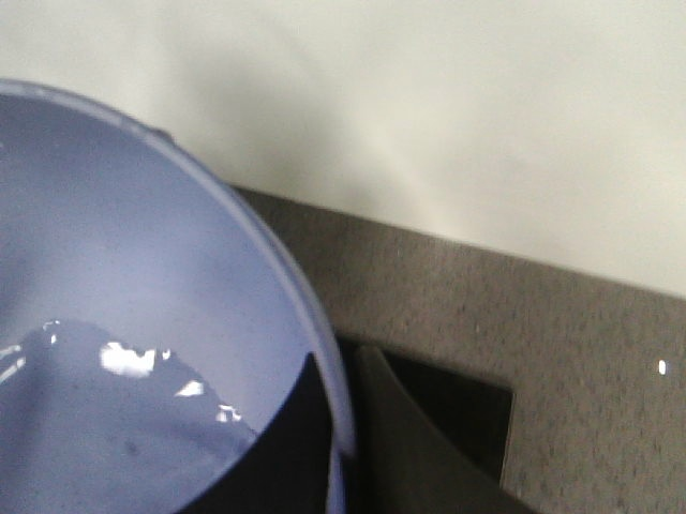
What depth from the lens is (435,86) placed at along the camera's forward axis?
315 millimetres

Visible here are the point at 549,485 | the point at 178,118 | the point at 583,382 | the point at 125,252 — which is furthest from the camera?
the point at 178,118

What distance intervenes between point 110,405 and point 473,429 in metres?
0.25

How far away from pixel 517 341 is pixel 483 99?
0.17 metres

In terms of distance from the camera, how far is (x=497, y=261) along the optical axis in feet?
1.36

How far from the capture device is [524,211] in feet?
1.26

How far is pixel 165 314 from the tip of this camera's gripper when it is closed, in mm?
66

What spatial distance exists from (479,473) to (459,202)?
13.24 inches

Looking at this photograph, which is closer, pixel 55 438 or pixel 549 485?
pixel 55 438

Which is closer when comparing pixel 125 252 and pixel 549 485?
pixel 125 252

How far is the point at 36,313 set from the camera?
15.7 centimetres

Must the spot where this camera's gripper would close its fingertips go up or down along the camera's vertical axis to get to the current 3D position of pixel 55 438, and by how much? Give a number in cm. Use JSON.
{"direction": "down", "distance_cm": 2.5}

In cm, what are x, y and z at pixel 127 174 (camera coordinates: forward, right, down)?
(13.4, -5.6, -1.8)

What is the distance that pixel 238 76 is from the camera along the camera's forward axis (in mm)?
346

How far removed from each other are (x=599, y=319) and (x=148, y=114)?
369mm

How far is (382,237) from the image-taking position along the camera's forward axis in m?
0.43

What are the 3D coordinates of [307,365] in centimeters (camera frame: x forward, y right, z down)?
(10.3, -0.8, 2.4)

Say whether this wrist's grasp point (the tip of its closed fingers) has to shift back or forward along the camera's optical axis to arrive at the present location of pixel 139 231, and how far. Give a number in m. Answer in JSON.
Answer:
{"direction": "forward", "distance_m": 0.027}

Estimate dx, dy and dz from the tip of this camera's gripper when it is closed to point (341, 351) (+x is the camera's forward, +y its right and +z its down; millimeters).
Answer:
(260, -5, 44)

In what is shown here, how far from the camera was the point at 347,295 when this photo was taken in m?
0.40

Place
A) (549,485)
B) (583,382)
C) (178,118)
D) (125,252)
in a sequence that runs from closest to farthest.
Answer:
(125,252) < (549,485) < (583,382) < (178,118)

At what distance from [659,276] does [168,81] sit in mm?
391

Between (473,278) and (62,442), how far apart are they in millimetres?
313

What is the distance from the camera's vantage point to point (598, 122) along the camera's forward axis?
1.016 feet

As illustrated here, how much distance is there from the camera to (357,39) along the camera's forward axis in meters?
0.30

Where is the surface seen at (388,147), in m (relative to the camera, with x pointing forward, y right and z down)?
(0.364, 0.029, -0.069)
